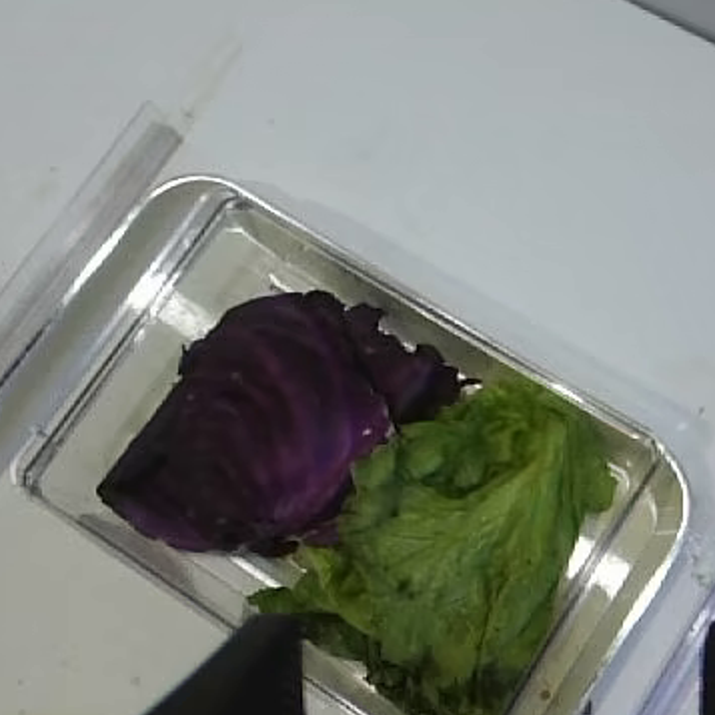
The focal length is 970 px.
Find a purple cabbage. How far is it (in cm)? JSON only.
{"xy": [295, 383], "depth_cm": 35.8}
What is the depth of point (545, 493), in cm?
35.0
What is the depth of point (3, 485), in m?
0.40
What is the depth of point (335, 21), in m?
0.45
